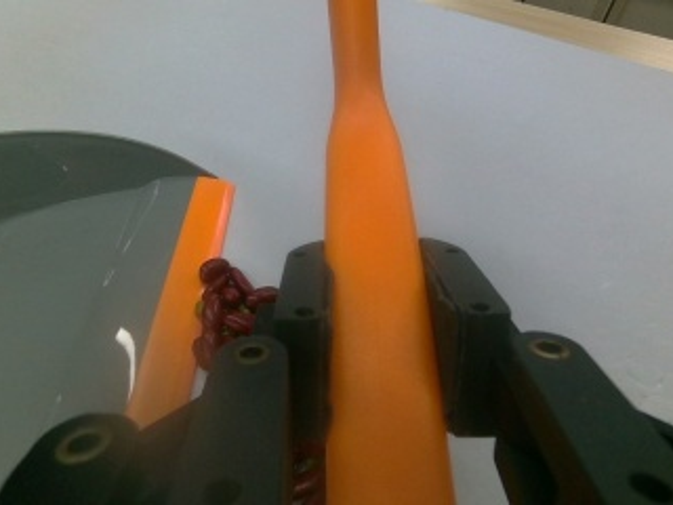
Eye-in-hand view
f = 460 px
<question>What's the distance to the orange lip near 181,285 from the camera position, in cm? Digits only.</question>
<answer>18</answer>
<question>Find out if the beans near 226,306 is farther than 9.5 cm from the camera</question>
<answer>Yes</answer>
<question>Camera distance of the orange brush handle near 371,276, in cm? Digits only.</question>
<answer>10</answer>
<question>Tell me the distance between the orange lip near 181,285 and the beans near 226,306. Give it in cm. Digits only.</question>
<answer>3</answer>
<question>Let me know the depth of the surface at 411,308. Give it in cm. Digits only.</question>
<answer>9</answer>
